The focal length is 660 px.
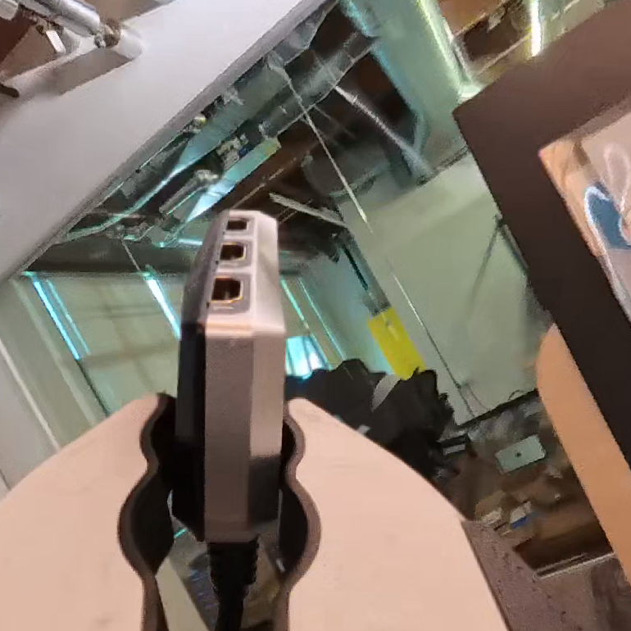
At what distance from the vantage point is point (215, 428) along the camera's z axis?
0.341ft

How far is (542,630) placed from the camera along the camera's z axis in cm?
7.5

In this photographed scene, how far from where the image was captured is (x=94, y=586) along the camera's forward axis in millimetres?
75

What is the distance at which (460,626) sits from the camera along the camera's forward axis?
7.5 centimetres

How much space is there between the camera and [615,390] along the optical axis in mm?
395

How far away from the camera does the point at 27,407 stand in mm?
3134
